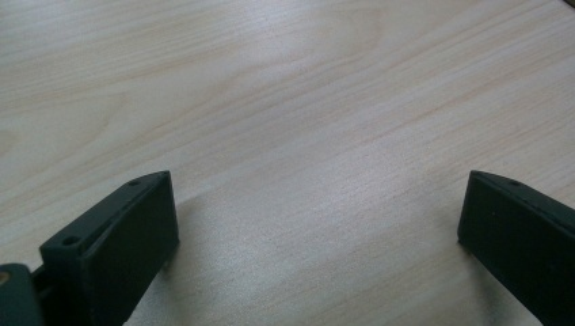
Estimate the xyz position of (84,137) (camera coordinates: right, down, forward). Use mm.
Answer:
(-81, -10, 117)

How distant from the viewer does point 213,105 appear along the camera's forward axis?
123 millimetres

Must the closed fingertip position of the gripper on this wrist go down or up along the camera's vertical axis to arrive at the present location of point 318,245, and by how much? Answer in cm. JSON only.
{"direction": "down", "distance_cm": 2.0}

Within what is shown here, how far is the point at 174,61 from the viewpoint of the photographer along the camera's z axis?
13.4cm

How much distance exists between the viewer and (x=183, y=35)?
0.142 metres

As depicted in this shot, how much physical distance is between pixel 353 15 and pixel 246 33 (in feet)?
0.181

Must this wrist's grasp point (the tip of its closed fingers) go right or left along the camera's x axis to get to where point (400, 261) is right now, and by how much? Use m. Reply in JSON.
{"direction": "right", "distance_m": 0.027}

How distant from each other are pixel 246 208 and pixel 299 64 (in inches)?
2.76

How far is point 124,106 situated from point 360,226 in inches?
4.20

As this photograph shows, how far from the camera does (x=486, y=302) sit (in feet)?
0.262

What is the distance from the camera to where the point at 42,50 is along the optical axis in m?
0.137

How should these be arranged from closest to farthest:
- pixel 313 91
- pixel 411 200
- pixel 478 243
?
1. pixel 478 243
2. pixel 411 200
3. pixel 313 91

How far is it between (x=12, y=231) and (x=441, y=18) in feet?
0.675

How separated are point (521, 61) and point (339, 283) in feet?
0.431

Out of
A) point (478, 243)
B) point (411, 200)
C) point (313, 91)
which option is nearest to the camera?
point (478, 243)

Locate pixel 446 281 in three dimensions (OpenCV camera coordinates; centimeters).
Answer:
(5.0, 3.8, 9.3)

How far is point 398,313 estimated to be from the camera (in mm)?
89

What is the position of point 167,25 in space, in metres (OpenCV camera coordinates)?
(-0.060, -0.069, 0.145)

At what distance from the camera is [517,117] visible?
120 mm

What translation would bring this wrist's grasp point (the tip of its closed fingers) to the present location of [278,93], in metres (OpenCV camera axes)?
(-0.013, -0.037, 0.012)

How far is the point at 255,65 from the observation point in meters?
0.133

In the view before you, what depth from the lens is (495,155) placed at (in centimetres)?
11.2

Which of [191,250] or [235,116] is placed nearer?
[191,250]

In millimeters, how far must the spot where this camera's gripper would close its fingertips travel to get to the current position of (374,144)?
29

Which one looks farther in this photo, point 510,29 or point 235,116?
point 510,29

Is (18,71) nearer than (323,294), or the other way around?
(323,294)

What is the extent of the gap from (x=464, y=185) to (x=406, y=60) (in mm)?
63
